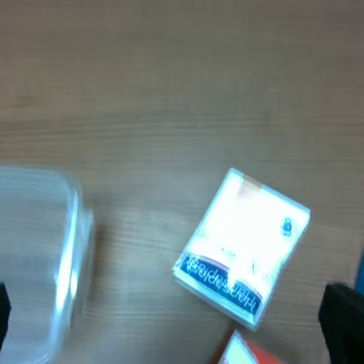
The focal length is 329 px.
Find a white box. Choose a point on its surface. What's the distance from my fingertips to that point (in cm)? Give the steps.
Where the fingertips would meet: at (159, 301), depth ≈ 9.5 cm
White box: at (244, 248), depth ≈ 28.1 cm
Ahead = object depth - fingertip depth = 28.1 - 9.5 = 18.6 cm
Right of the fingertips ≈ 7.3 cm
Down from the fingertips ≈ 2.3 cm
Total distance = √(ahead² + right² + down²) = √(18.6² + 7.3² + 2.3²) = 20.1 cm
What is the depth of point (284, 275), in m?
0.31
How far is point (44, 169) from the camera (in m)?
0.35
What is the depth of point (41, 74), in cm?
38.4
